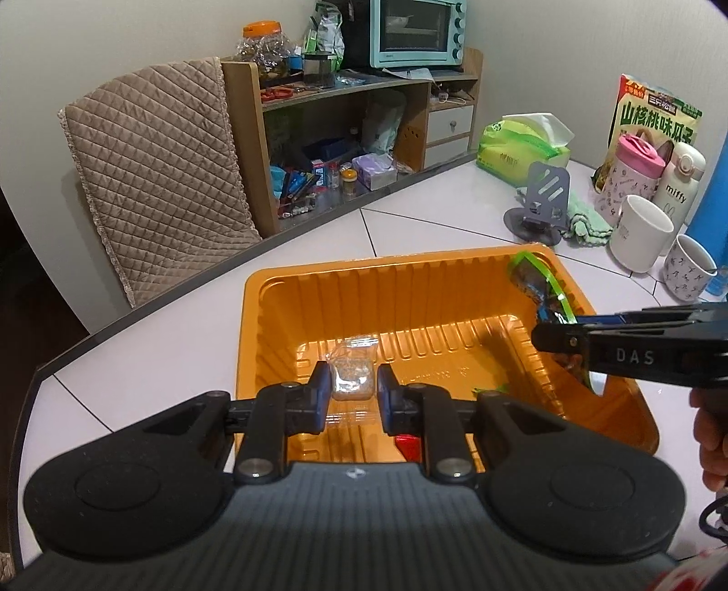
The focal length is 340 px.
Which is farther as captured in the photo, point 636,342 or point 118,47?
point 118,47

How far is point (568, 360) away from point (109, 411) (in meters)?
0.372

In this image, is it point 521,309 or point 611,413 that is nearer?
point 611,413

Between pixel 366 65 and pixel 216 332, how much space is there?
96.2 cm

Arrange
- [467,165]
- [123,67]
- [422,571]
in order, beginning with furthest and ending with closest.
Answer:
[123,67] → [467,165] → [422,571]

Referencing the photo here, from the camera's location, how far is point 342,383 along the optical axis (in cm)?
14.4

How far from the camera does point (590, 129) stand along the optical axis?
857mm

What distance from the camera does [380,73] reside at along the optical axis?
0.898 meters

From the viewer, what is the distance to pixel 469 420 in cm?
9.3

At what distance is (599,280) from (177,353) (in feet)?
1.612

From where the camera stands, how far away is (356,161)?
3.554ft

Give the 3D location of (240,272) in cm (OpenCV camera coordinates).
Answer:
(-12.8, -1.6, 36.2)

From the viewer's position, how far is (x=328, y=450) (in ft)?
0.748

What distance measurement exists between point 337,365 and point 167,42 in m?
1.079

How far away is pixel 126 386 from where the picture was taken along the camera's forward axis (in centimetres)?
25.6

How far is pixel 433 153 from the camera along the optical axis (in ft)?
3.807

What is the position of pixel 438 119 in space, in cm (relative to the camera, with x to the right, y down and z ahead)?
(29.5, -59.6, 107.8)

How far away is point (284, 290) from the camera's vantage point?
0.266 meters

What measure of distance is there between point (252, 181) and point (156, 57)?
0.524 metres

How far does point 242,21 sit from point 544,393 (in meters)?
1.196

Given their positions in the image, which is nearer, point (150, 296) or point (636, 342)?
point (636, 342)

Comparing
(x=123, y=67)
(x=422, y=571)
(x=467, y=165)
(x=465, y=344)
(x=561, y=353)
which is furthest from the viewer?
(x=123, y=67)

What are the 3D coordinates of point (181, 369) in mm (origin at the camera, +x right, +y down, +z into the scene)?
(-159, 75, 275)
